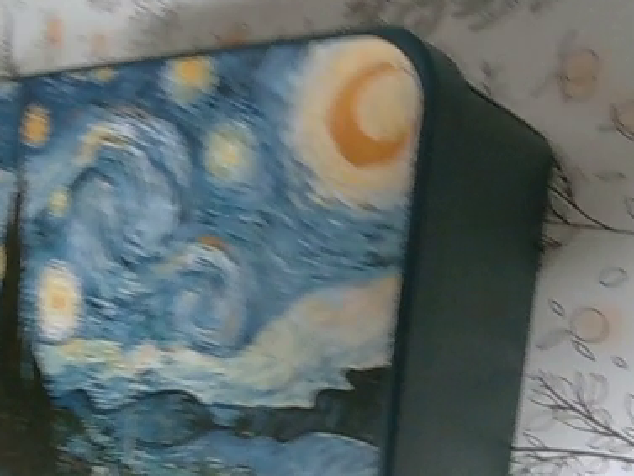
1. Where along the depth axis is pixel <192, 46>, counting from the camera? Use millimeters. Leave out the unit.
274
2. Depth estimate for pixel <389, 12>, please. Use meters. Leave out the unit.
0.218
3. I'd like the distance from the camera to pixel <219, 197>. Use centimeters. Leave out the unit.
15.0
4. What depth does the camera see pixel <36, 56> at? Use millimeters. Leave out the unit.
348
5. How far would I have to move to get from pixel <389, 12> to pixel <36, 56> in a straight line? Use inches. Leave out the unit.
8.5
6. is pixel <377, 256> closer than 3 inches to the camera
no
